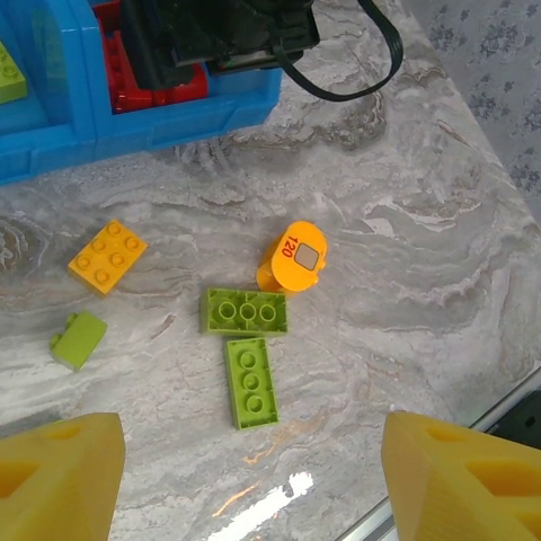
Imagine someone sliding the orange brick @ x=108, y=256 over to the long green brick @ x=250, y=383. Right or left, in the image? right
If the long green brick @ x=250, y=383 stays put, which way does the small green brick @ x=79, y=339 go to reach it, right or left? right
